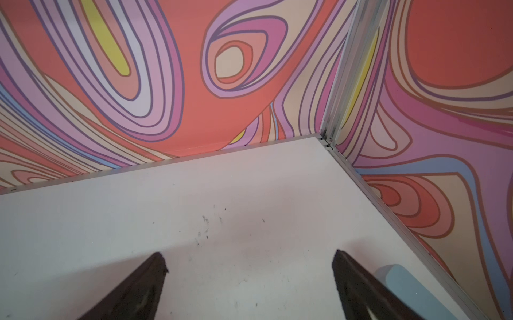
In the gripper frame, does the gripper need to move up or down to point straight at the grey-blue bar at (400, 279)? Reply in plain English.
For pointing at the grey-blue bar at (400, 279), the required vertical shift in the gripper frame is down.
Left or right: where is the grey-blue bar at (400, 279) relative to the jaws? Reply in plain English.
To center on the grey-blue bar at (400, 279), the arm must translate right.
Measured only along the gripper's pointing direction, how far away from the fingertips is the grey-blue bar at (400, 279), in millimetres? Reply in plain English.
Along the tool axis, the grey-blue bar at (400, 279) sits beyond the tool tip by 52 mm.
